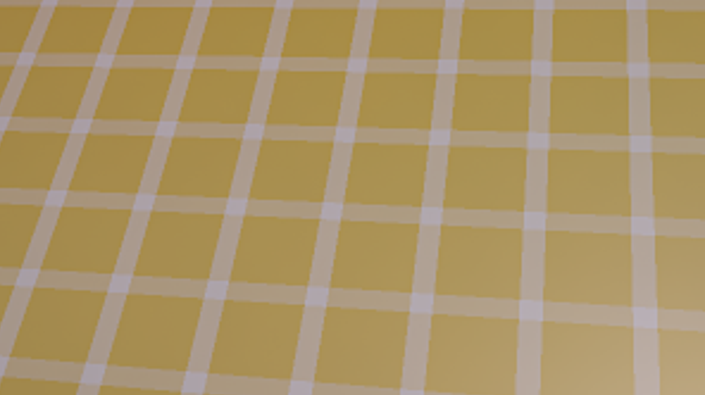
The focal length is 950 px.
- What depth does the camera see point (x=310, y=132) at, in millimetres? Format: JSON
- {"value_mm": 235}
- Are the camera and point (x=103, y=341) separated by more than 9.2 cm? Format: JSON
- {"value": true}
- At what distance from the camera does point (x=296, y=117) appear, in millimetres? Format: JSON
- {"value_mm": 238}
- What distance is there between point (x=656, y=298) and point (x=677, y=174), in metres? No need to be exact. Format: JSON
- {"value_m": 0.03}
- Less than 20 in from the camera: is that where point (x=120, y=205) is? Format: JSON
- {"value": true}
